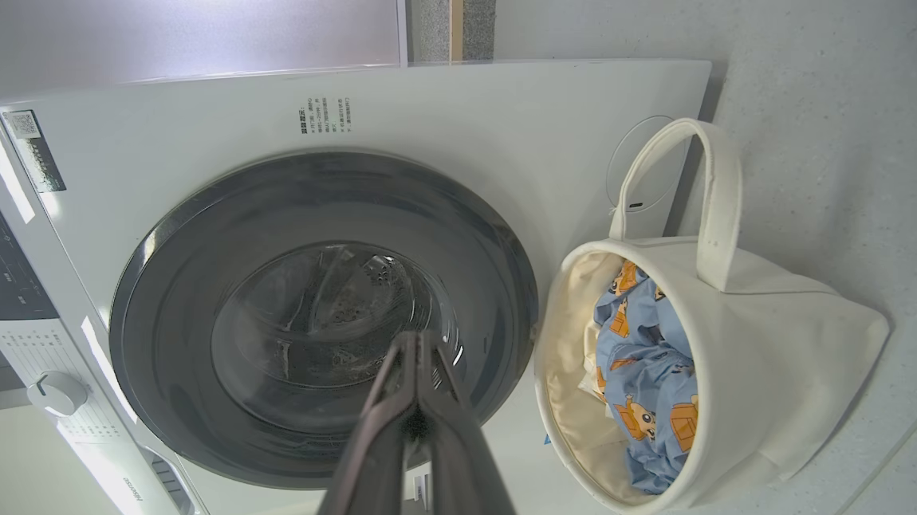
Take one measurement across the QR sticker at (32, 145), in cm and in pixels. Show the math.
Physical size ≈ 7.3 cm
Endpoints: (15, 110), (54, 191)
Apparent size = √((54 - 15)² + (191 - 110)²) = 90 px
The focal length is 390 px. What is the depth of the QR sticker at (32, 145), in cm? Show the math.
Depth = focal length × physical size / apparent size = 390 × 7.3 / 90 = 31.6 cm
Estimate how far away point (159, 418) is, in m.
0.44
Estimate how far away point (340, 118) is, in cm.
36.3
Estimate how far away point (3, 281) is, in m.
0.40
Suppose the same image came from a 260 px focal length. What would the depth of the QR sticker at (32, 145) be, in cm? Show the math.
Depth = focal length × physical size / apparent size = 260 × 7.3 / 90 = 21.1 cm
